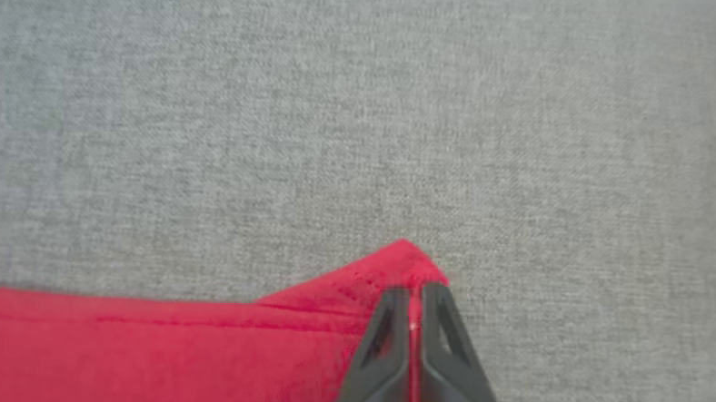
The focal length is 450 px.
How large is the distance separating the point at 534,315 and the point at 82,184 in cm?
10.7

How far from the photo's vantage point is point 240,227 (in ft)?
0.342

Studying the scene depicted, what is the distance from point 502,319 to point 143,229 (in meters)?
0.082

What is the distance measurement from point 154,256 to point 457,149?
0.073m

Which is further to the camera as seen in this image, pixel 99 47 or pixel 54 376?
pixel 99 47

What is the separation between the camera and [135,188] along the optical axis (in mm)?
109

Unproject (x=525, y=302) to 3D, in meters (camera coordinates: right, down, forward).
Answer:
(0.037, 0.023, 0.096)

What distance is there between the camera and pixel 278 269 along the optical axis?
0.330ft

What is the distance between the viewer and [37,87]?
0.392ft

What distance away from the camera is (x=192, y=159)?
0.111 metres

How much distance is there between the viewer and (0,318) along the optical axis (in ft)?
0.315

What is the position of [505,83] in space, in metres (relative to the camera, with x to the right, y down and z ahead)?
(0.037, -0.030, 0.114)

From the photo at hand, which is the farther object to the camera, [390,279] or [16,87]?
[16,87]

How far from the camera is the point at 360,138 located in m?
0.110

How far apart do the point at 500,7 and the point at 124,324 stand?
0.118 meters

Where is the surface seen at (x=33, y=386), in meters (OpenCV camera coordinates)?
(-0.064, 0.037, 0.091)

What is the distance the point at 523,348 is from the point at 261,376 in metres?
0.056

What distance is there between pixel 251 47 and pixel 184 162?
34mm

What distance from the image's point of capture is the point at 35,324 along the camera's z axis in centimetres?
9.6

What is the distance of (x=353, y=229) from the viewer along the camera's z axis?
0.337 ft

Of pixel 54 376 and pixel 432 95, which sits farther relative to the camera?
pixel 432 95
